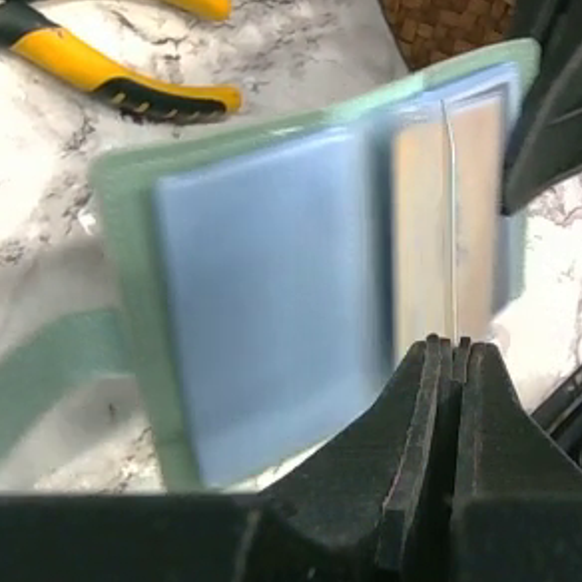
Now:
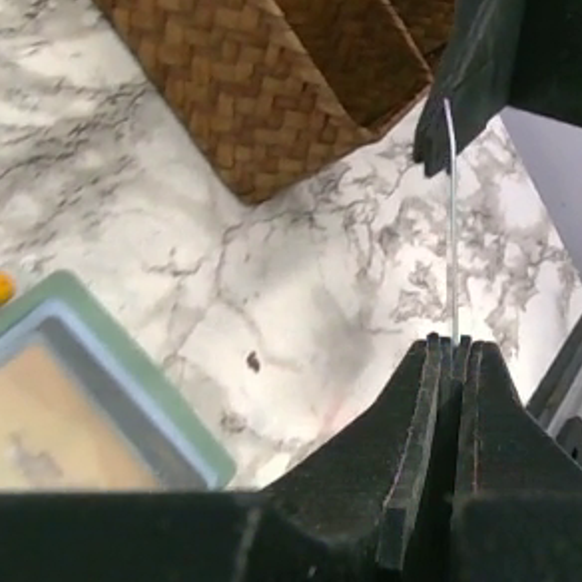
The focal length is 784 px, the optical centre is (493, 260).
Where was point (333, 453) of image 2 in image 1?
on the gripper
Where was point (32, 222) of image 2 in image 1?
[256, 50]
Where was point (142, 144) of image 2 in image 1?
[343, 6]
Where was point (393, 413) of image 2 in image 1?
on the gripper
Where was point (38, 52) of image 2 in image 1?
out of view
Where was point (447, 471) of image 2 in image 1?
on the gripper
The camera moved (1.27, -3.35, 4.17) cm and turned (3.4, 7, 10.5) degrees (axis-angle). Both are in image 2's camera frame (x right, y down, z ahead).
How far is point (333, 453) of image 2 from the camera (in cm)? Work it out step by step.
Match in image 1: it moves with the camera, so can't triangulate
Depth: about 9.0 cm
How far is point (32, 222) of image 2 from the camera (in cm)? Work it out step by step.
Match in image 1: (256, 50)
Lens distortion: small
With the camera's turn undone = (256, 50) rotated by (-3.4, -7, -10.5) degrees = (119, 147)
Parallax in x = 119 - 32 = 87 px
Pixels from centre = 119 - 493 = -374 px
Depth = (focal length * move right - pixels from centre * move ahead) / parallax = (784 * 1.27 - (-374) * 4.17) / 87 = (995.68 - (-1559.58)) / 87 = 2555.26 / 87 = 29.4 cm
